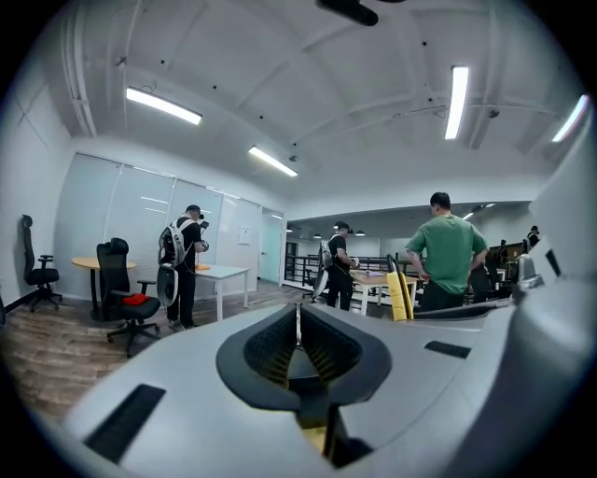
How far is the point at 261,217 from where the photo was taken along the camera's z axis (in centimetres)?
393.2

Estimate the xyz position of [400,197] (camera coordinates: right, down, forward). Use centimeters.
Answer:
(229.6, -90.3, 270.9)

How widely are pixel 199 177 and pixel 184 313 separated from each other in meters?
2.62

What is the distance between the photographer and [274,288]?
4.19 m

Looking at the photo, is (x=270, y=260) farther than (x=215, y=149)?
Yes

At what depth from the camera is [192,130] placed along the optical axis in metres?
2.19

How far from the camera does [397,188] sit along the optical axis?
275.8 cm

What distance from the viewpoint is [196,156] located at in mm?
2433

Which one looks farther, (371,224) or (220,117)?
(371,224)

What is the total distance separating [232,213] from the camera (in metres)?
3.21

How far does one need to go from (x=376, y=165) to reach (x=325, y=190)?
60.96 inches

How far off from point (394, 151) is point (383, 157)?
11.92 inches

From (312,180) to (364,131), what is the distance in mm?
2065

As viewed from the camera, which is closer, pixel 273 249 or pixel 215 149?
pixel 215 149

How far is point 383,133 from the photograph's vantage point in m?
2.45

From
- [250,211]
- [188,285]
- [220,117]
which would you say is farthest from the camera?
[250,211]

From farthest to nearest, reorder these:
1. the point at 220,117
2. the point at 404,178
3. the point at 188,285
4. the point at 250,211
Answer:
the point at 250,211 > the point at 404,178 > the point at 220,117 > the point at 188,285

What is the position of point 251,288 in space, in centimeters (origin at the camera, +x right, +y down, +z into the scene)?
(-127.2, 136.4, 357.4)

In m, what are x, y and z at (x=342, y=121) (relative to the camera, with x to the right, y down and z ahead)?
(0.919, -2.411, 2.379)

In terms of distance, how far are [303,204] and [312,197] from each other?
0.36m

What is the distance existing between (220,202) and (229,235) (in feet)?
2.65

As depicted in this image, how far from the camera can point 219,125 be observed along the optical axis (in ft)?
7.45

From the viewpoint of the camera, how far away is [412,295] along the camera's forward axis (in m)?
1.75
